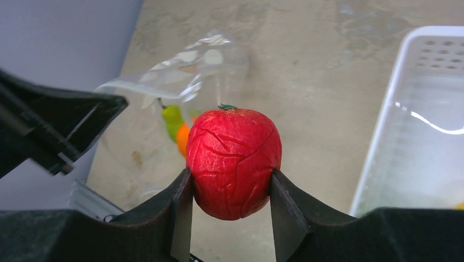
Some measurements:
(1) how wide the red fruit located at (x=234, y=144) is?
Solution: 4.8 centimetres
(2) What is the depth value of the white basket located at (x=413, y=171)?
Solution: 29.0 centimetres
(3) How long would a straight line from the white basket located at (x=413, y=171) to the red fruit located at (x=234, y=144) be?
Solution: 27.8 centimetres
